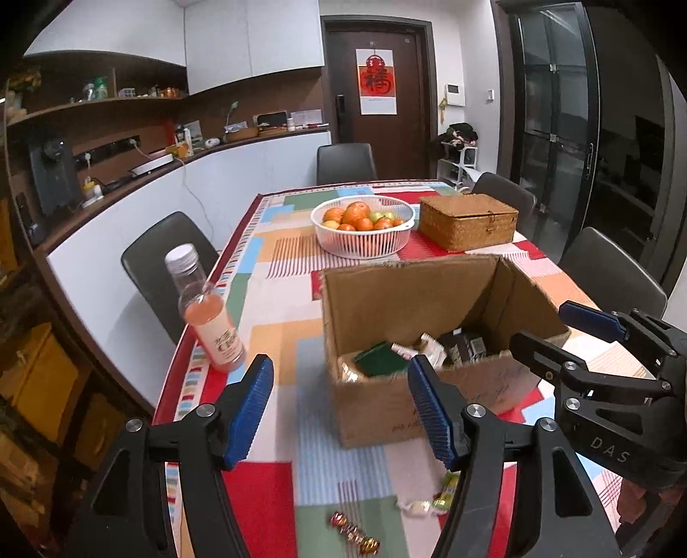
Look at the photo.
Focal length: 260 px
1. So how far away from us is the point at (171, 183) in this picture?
43.3 in
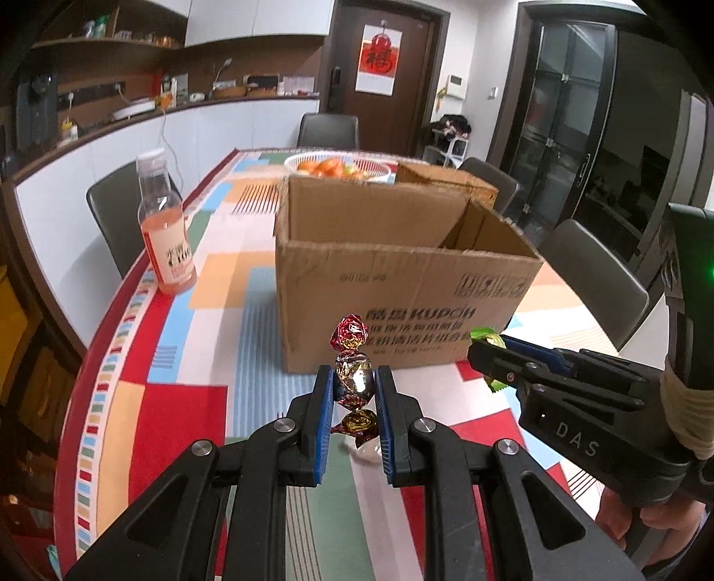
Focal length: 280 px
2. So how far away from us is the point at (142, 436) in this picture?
7.1 in
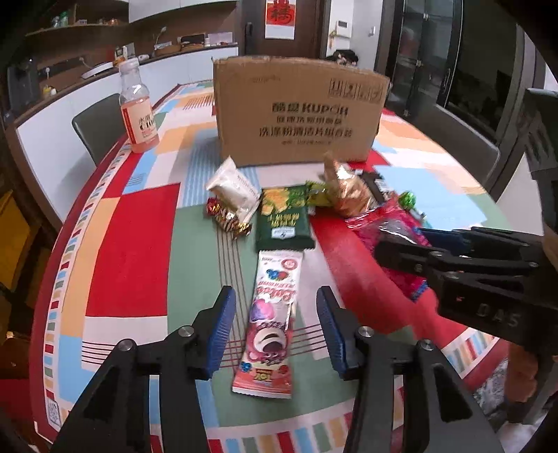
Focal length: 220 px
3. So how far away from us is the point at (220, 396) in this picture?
4.6 in
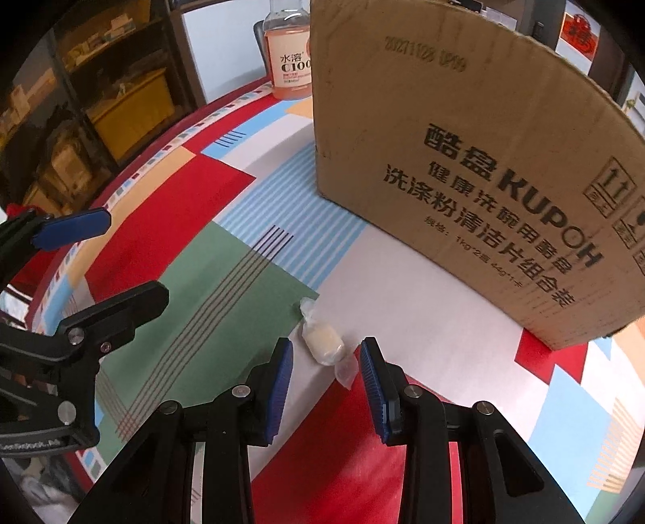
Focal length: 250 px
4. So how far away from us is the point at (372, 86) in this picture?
3.3 in
